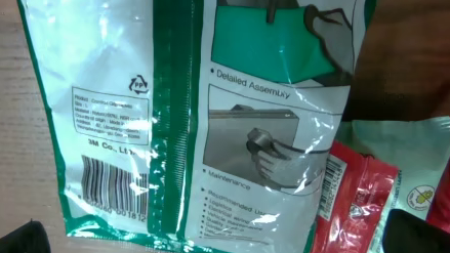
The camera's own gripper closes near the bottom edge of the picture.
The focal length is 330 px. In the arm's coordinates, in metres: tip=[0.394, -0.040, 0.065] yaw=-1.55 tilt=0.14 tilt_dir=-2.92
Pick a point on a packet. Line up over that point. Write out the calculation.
Packet: at (410, 144)
Where the gripper would land: (204, 108)
Offset right in the picture ≈ 0.090 m
Offset up in the picture ≈ -0.006 m
Picture right, in the arm's axes = (cos(yaw), sin(yaw)) = (cos(-1.55), sin(-1.55)) = (0.021, -1.000)
Picture up, in the arm's axes = (-sin(yaw), cos(yaw)) = (1.000, 0.021)
Move = offset right × picture right + offset up × picture up = 0.090 × (0.021, -1.000) + (-0.006) × (1.000, 0.021) = (-0.004, -0.090) m
New position = tip + move = (0.394, -0.040) + (-0.004, -0.090) = (0.390, -0.130) m
Distance to move = √((-0.004)² + (-0.090)²) = 0.090 m
Lined up before the move (within 0.02 m)? 0.090 ≥ 0.02, so no
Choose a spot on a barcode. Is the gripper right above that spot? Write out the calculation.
Barcode: at (337, 166)
Where the gripper would land: (204, 108)
Offset right in the picture ≈ 0.055 m
Offset up in the picture ≈ -0.010 m
Picture right, in the arm's axes = (cos(yaw), sin(yaw)) = (cos(-1.55), sin(-1.55)) = (0.021, -1.000)
Picture up, in the arm's axes = (-sin(yaw), cos(yaw)) = (1.000, 0.021)
Move = offset right × picture right + offset up × picture up = 0.055 × (0.021, -1.000) + (-0.010) × (1.000, 0.021) = (-0.009, -0.055) m
New position = tip + move = (0.394, -0.040) + (-0.009, -0.055) = (0.385, -0.095) m
Distance to move = √((-0.009)² + (-0.055)²) = 0.056 m
Lined up (within 0.02 m)? 0.056 ≥ 0.02, so no
